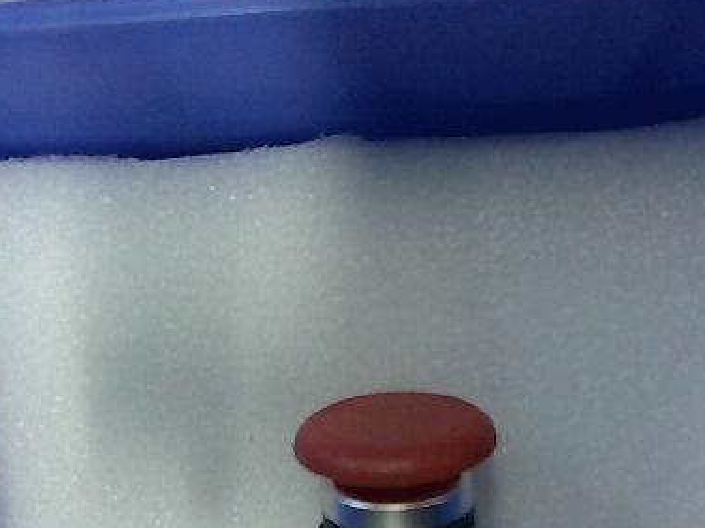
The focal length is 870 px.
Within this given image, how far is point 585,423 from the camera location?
18.3cm

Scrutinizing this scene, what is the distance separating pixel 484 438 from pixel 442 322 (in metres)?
0.031

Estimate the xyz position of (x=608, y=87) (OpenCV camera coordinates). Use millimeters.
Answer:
(49, -34, 168)

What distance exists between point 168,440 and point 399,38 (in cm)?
9.6

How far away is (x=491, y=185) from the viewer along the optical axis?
0.179 m

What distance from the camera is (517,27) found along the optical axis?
150mm

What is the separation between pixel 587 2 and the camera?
145mm

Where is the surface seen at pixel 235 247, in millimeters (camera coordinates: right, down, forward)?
(-24, -3, 181)

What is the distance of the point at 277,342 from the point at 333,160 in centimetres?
4.0

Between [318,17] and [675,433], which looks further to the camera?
[675,433]

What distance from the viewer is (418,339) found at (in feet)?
0.598

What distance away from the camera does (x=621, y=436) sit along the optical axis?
183mm

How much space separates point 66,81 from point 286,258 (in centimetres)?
5.4

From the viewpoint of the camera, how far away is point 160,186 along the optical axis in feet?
0.592

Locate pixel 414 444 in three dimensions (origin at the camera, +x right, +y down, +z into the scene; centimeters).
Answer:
(1.1, 3.2, 15.4)

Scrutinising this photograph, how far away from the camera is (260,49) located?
0.501 ft

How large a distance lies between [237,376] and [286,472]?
2.3cm

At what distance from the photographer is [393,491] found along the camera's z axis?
154 millimetres

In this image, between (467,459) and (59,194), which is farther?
(59,194)

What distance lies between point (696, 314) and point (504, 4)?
0.257 feet
